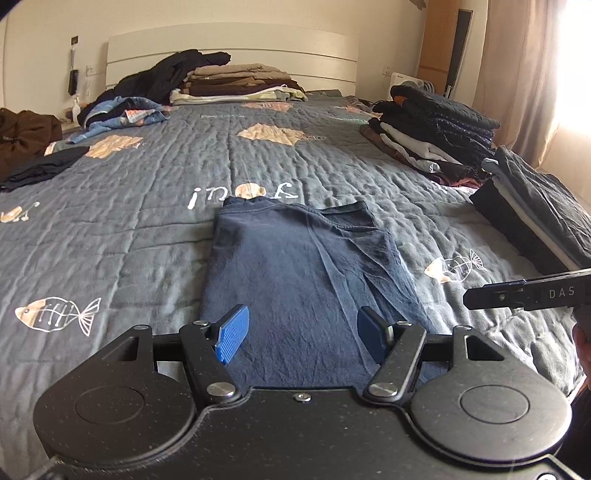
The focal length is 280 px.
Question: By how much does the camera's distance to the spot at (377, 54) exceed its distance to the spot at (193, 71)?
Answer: approx. 55.3 centimeters

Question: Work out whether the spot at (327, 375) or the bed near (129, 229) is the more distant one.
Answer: the bed near (129, 229)

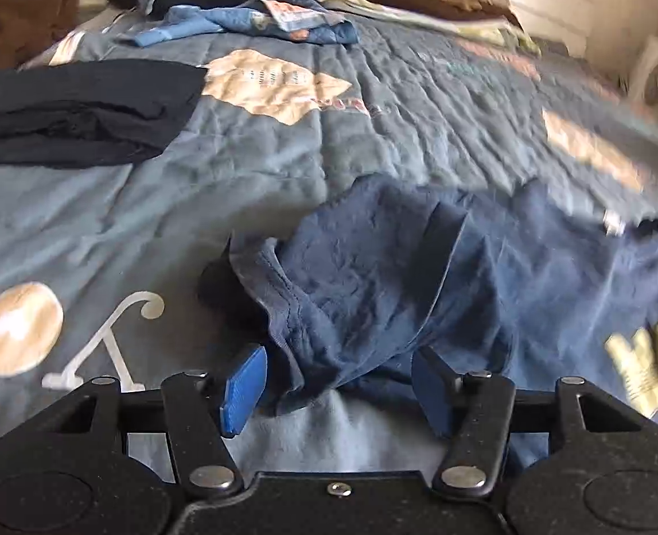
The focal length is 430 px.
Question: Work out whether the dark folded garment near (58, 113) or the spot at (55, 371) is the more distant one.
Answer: the dark folded garment near (58, 113)

